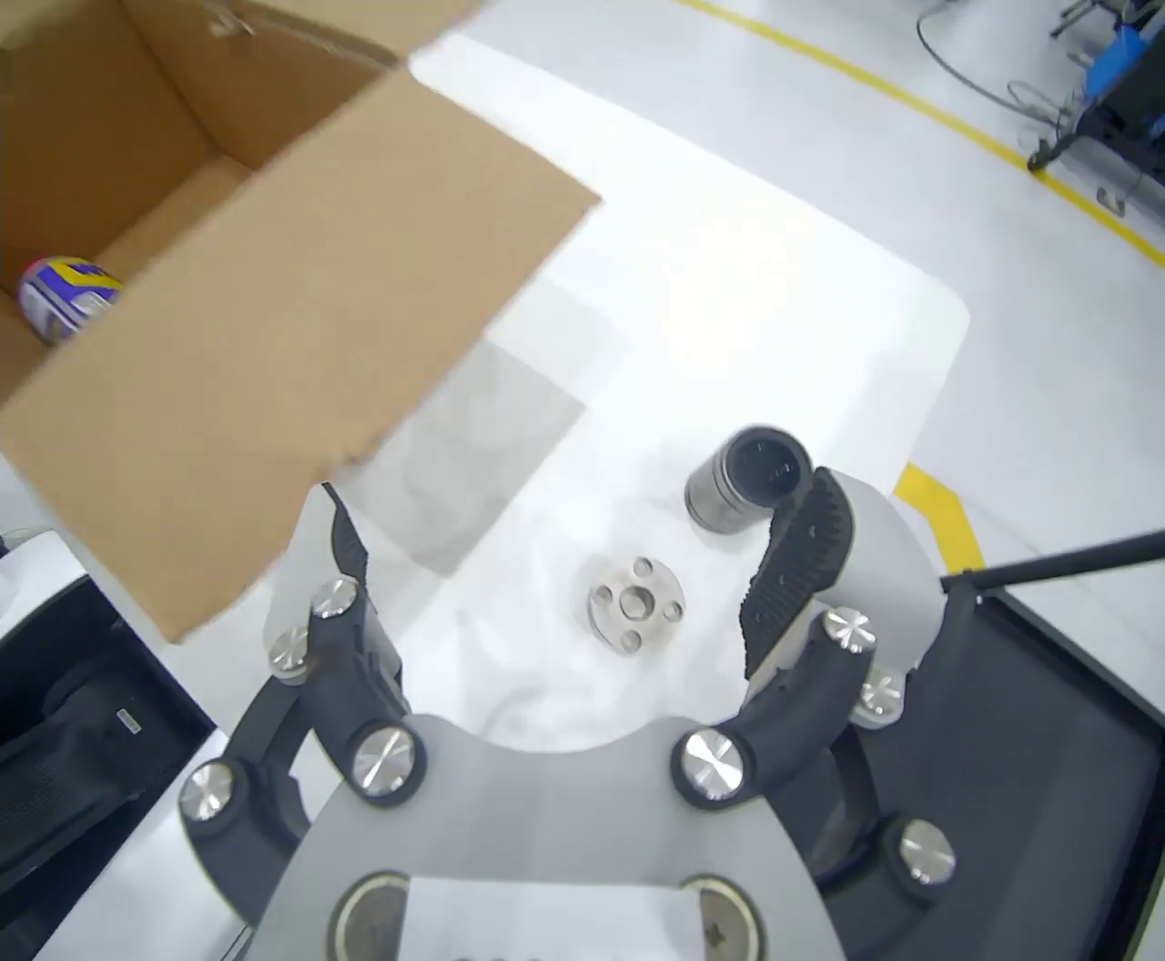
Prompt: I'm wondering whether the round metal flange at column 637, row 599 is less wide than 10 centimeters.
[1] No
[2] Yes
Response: [2] Yes

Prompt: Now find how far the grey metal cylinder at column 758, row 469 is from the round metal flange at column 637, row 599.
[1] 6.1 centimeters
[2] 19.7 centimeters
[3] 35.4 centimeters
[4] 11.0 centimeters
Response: [4] 11.0 centimeters

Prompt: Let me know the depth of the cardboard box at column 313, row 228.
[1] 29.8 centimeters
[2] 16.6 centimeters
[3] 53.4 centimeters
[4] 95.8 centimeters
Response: [2] 16.6 centimeters

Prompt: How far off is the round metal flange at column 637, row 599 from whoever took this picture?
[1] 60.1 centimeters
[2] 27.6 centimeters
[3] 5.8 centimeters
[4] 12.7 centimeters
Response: [2] 27.6 centimeters

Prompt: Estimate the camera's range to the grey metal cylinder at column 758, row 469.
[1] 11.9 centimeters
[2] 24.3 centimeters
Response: [2] 24.3 centimeters

